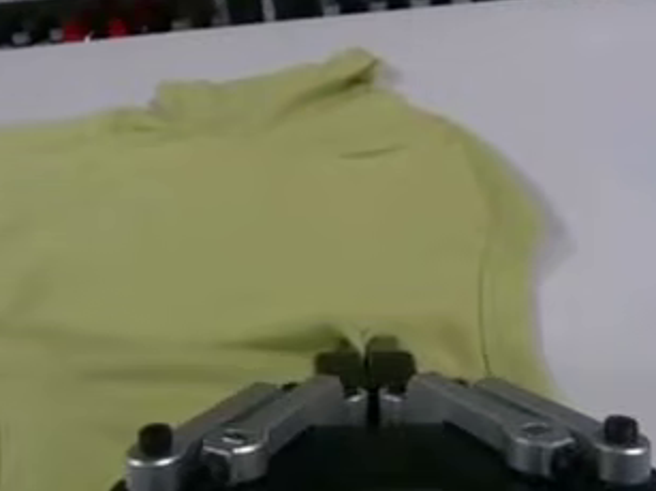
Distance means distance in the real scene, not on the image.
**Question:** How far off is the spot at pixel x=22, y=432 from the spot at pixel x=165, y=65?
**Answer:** 33.0cm

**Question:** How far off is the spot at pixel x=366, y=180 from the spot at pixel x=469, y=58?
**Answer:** 16.2cm

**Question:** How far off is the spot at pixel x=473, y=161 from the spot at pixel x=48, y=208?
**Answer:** 23.0cm

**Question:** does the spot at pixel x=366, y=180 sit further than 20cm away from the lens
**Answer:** yes

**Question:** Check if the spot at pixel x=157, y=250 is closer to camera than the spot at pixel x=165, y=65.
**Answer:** yes

